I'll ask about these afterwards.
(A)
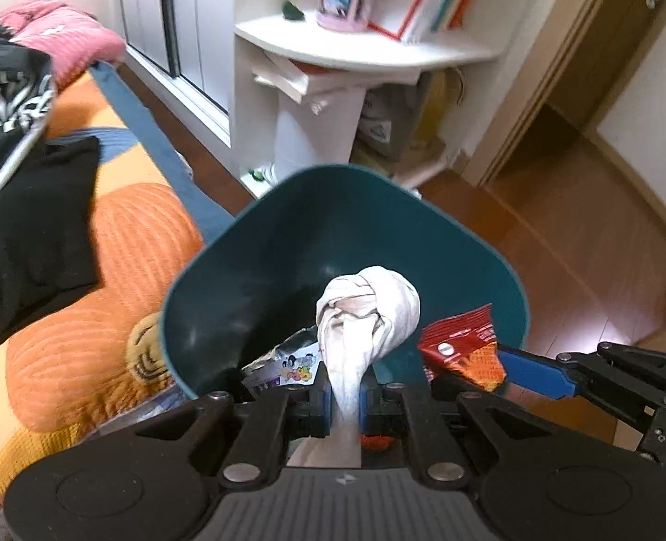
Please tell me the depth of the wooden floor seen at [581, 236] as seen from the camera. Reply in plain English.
I'd estimate 96.7 centimeters.
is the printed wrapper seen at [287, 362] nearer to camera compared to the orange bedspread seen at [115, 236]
no
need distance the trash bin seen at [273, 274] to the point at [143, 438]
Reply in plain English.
About 27.8 centimeters, straight-line.
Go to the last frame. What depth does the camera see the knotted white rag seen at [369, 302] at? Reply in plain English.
About 14.6 centimeters.
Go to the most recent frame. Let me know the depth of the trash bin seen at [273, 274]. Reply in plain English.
It's 33.7 centimeters away.
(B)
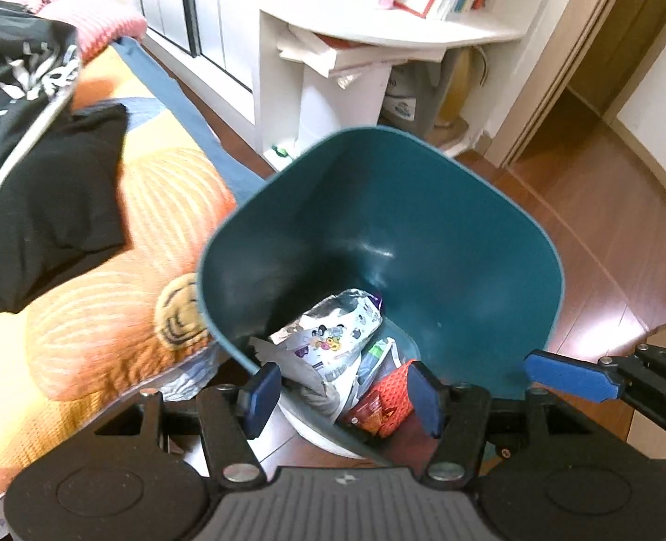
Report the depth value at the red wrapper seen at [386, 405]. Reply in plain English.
Looks like 40.0 centimeters.
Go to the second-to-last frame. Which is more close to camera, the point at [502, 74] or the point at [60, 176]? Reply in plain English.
The point at [60, 176], it seems.
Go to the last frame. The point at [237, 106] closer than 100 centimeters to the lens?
yes
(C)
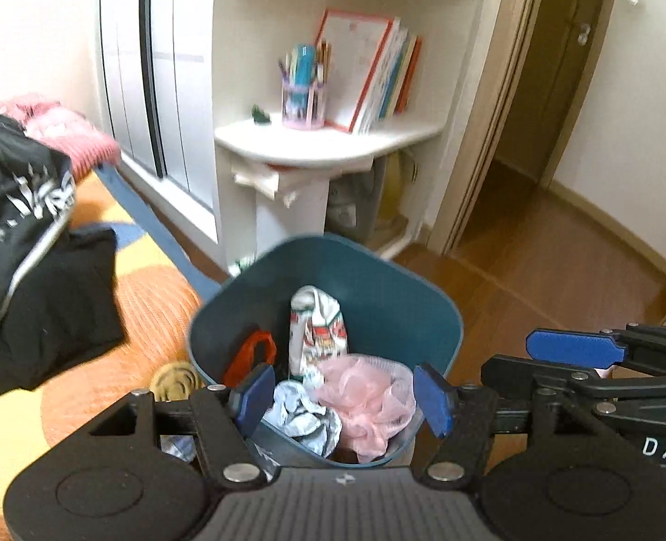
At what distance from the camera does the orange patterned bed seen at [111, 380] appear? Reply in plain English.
30.3 centimeters from the camera.
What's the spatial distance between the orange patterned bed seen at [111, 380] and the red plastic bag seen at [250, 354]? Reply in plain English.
Looks like 16.9 centimeters.
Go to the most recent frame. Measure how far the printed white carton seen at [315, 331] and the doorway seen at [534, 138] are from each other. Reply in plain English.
186.0 centimeters or so.
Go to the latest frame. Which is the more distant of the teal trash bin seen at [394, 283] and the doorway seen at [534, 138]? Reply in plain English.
Probably the doorway.
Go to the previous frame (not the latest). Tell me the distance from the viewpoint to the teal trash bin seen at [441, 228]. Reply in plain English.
Maybe 32.8 centimeters.
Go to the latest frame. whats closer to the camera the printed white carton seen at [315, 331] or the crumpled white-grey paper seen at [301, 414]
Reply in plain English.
The nearer one is the crumpled white-grey paper.
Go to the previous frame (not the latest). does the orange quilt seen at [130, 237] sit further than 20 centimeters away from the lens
yes
